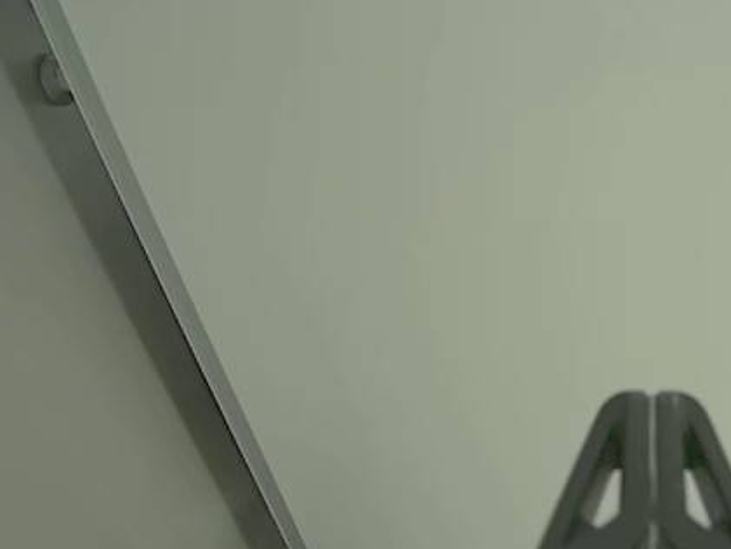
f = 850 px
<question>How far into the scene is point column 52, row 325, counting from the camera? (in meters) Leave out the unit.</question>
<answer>0.740</answer>
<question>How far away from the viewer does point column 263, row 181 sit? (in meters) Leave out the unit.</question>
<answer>0.680</answer>
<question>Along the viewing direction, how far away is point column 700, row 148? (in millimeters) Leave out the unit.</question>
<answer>545</answer>
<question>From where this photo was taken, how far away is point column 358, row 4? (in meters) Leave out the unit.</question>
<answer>0.585</answer>
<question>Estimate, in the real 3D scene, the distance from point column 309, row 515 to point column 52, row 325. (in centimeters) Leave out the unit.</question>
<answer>29.1</answer>
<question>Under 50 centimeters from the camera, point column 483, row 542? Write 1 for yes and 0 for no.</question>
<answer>0</answer>
